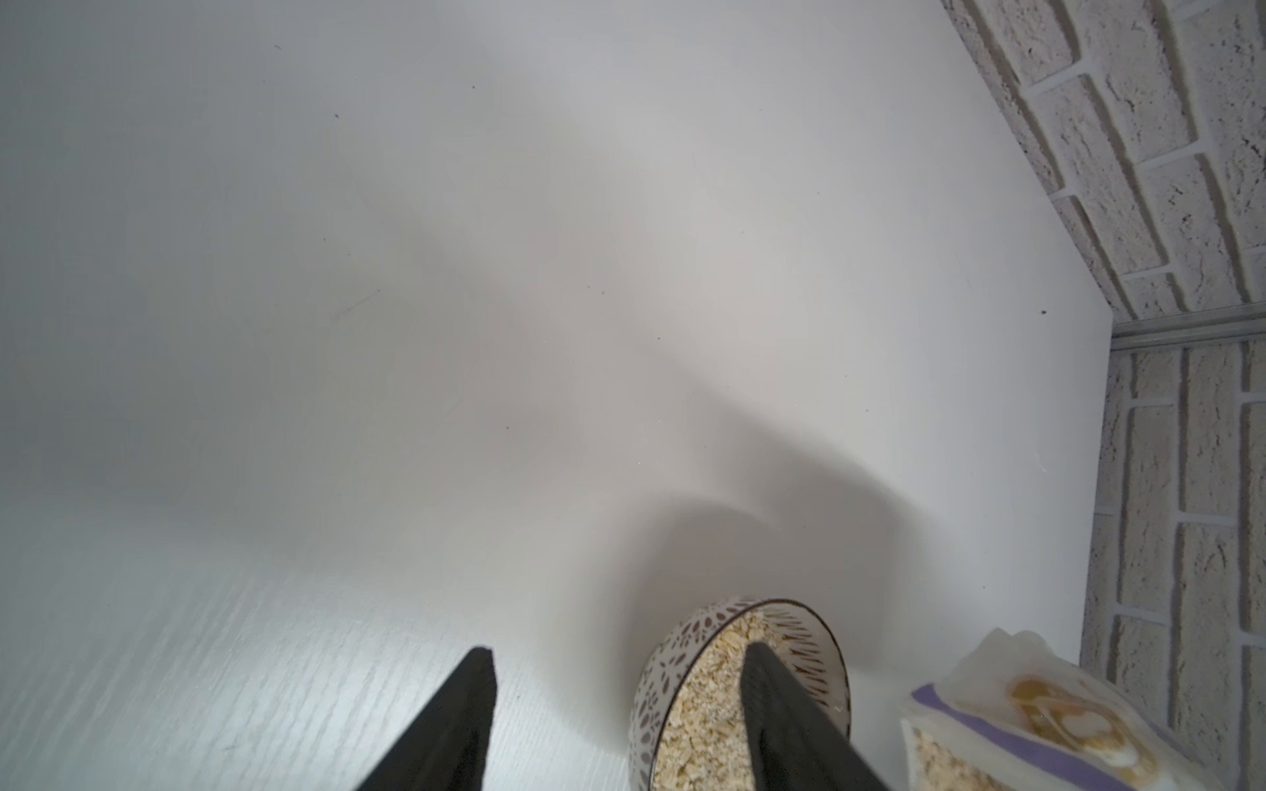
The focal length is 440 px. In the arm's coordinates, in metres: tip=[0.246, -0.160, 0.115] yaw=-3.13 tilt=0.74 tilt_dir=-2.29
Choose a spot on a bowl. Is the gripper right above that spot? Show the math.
Bowl: pixel (819, 671)
Spot straight below the gripper: (496, 549)
Offset right in the picture ~ 0.135 m
Offset up in the picture ~ -0.060 m
Picture right, in the arm's axes = (cos(yaw), sin(yaw)) = (cos(-3.13), sin(-3.13)) = (-1.000, -0.012)
Picture up, in the arm's axes = (-sin(yaw), cos(yaw)) = (0.012, -1.000)
Move = offset right * picture right + offset up * picture up = 0.135 * (-1.000, -0.012) + (-0.060) * (0.012, -1.000) = (-0.136, 0.058) m
Goal = tip + move = (0.246, -0.160) + (-0.136, 0.058) = (0.110, -0.102) m
Distance to move = sqrt((-0.136)**2 + 0.058**2) = 0.148 m
Lined up (within 0.02 m)? 0.148 >= 0.02, so no
